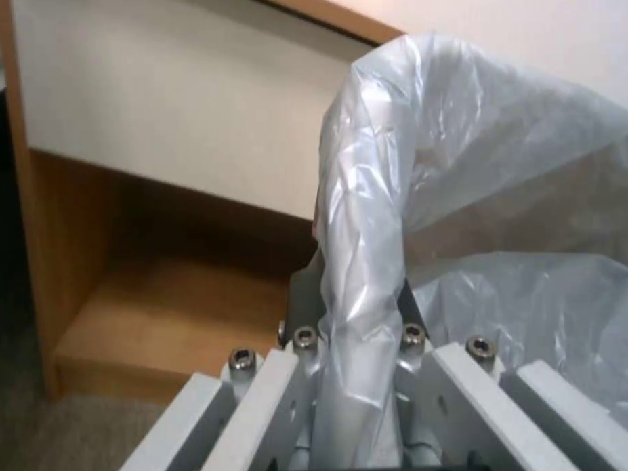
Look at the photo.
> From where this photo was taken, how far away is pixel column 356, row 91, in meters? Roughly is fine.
0.13m
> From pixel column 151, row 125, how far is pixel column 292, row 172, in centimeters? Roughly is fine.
14cm
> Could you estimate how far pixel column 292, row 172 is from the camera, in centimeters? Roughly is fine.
35cm
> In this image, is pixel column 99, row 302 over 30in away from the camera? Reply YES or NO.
NO
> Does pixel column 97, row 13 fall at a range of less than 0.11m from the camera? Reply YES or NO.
NO
